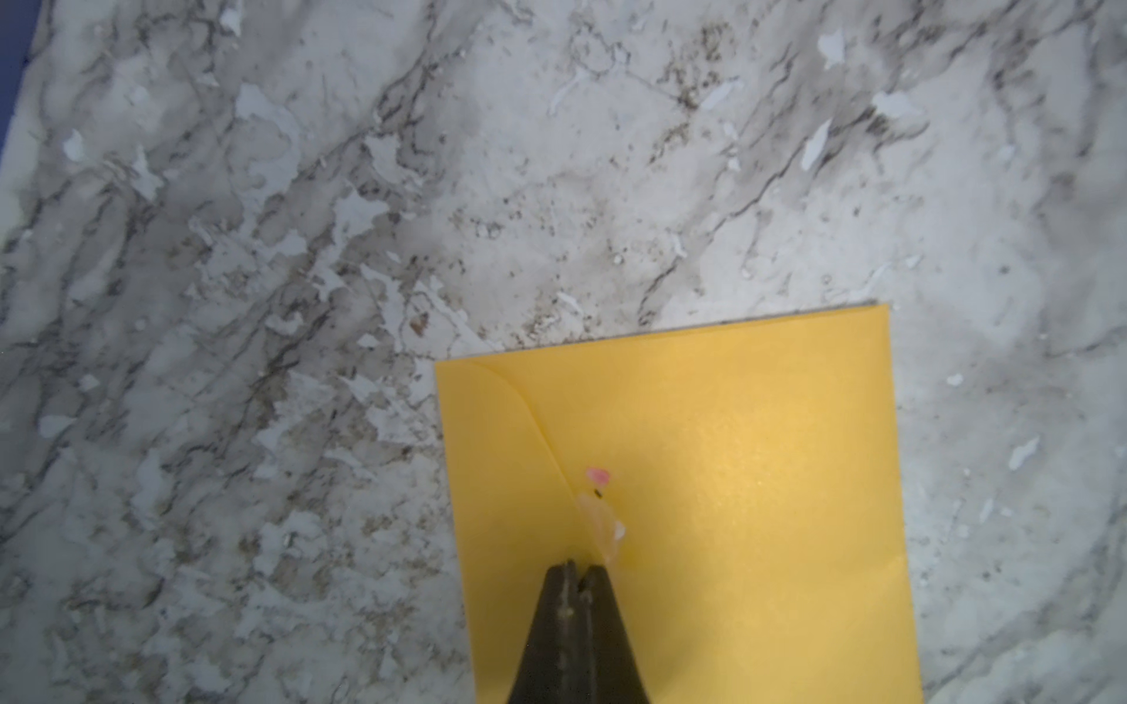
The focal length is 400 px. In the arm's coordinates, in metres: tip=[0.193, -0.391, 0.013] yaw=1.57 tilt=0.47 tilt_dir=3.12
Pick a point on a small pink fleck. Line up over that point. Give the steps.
Small pink fleck: pixel (597, 473)
Going straight down, the gripper lands at: (569, 579)
Gap right in the picture ≈ 0.007 m
Gap up in the picture ≈ 0.024 m
Picture right, in the arm's axes = (cos(yaw), sin(yaw)) = (cos(1.57), sin(1.57)) = (0.001, 1.000)
Picture up, in the arm's axes = (-sin(yaw), cos(yaw)) = (-1.000, 0.001)
Move = gap right × picture right + gap up × picture up = 0.007 × (0.001, 1.000) + 0.024 × (-1.000, 0.001) = (-0.024, 0.007) m
New position = tip + move = (0.193, -0.391) + (-0.024, 0.007) = (0.169, -0.384) m
Distance to move = √((-0.024)² + 0.007²) = 0.025 m
Lined up to begin with (within 0.02 m)? 0.025 ≥ 0.02, so no
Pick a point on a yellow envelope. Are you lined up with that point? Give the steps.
Yellow envelope: pixel (732, 457)
Going straight down, the gripper lands at: (569, 579)
Gap right in the picture ≈ 0.038 m
Gap up in the picture ≈ 0.028 m
Picture right, in the arm's axes = (cos(yaw), sin(yaw)) = (cos(1.57), sin(1.57)) = (0.001, 1.000)
Picture up, in the arm's axes = (-sin(yaw), cos(yaw)) = (-1.000, 0.001)
Move = gap right × picture right + gap up × picture up = 0.038 × (0.001, 1.000) + 0.028 × (-1.000, 0.001) = (-0.028, 0.038) m
New position = tip + move = (0.193, -0.391) + (-0.028, 0.038) = (0.165, -0.353) m
Distance to move = √((-0.028)² + 0.038²) = 0.047 m
Lined up (within 0.02 m)? 0.047 ≥ 0.02, so no
